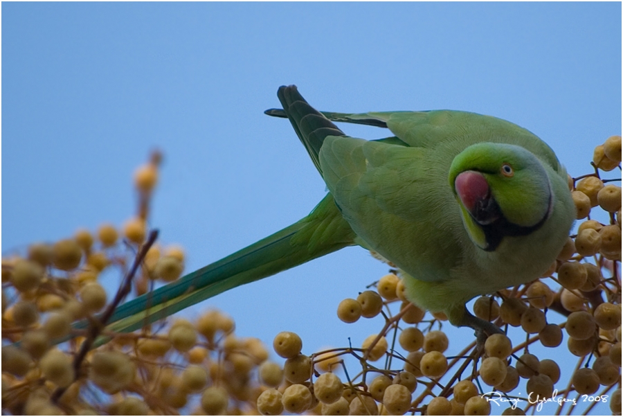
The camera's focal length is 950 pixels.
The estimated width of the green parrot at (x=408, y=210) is 8 centimetres.
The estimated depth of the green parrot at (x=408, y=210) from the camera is 39 centimetres.
